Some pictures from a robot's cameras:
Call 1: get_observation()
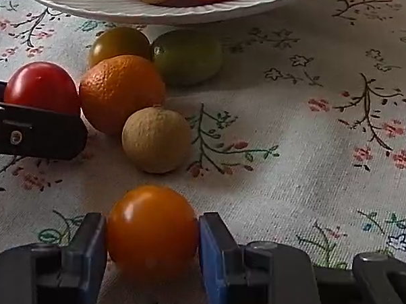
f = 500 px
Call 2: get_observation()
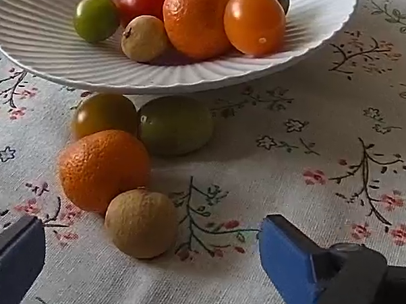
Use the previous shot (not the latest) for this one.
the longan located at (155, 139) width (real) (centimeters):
2.8
